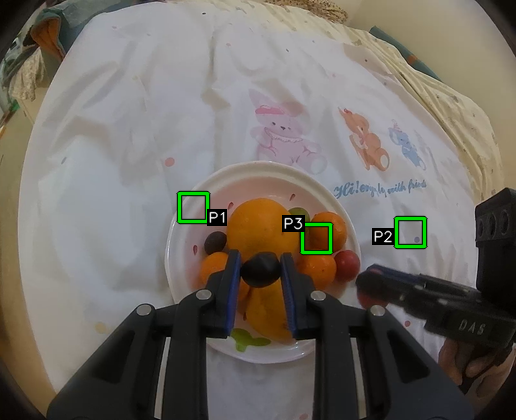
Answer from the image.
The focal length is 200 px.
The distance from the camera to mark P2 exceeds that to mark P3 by 2.6 inches.
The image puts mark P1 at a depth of 6.7 inches.
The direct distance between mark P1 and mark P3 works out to 4.7 inches.
